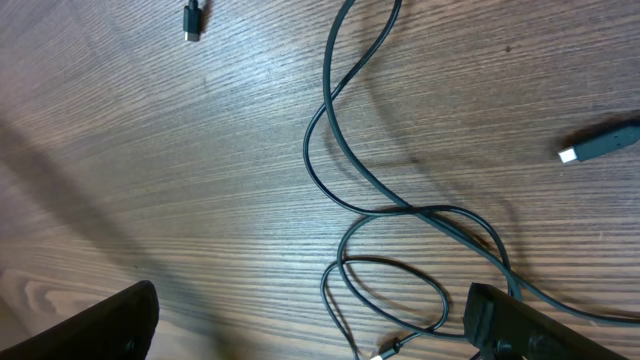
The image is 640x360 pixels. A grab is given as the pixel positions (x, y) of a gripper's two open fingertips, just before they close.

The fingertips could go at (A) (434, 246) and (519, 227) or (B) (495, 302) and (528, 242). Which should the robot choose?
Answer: A

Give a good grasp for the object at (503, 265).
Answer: [[449, 272], [540, 201]]

